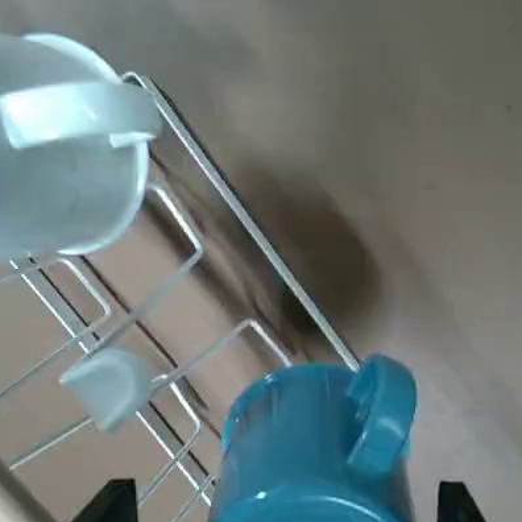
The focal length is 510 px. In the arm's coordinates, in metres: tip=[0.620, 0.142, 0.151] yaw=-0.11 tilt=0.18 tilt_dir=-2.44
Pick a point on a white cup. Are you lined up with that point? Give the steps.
White cup: pixel (12, 146)
Where the gripper would land: (290, 489)
Error right in the picture ≈ -0.067 m
Error up in the picture ≈ 0.099 m
Picture right, in the arm's axes = (cos(yaw), sin(yaw)) = (cos(-0.11), sin(-0.11)) = (0.994, -0.110)
Picture up, in the arm's axes = (-sin(yaw), cos(yaw)) = (0.110, 0.994)
Move = error right × picture right + error up × picture up = -0.067 × (0.994, -0.110) + 0.099 × (0.110, 0.994) = (-0.056, 0.106) m
New position = tip + move = (0.620, 0.142) + (-0.056, 0.106) = (0.564, 0.248) m
Distance to move = √((-0.056)² + 0.106²) = 0.120 m
Lined up (within 0.02 m)? 0.120 ≥ 0.02, so no
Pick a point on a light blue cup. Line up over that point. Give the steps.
Light blue cup: pixel (315, 516)
Where the gripper would land: (290, 489)
Error right in the picture ≈ 0.010 m
Error up in the picture ≈ 0.003 m
Picture right, in the arm's axes = (cos(yaw), sin(yaw)) = (cos(-0.11), sin(-0.11)) = (0.994, -0.110)
Picture up, in the arm's axes = (-sin(yaw), cos(yaw)) = (0.110, 0.994)
Move = error right × picture right + error up × picture up = 0.010 × (0.994, -0.110) + 0.003 × (0.110, 0.994) = (0.010, 0.002) m
New position = tip + move = (0.620, 0.142) + (0.010, 0.002) = (0.630, 0.144) m
Distance to move = √(0.010² + 0.002²) = 0.010 m
Lined up to begin with (within 0.02 m)? 0.010 < 0.02, so yes
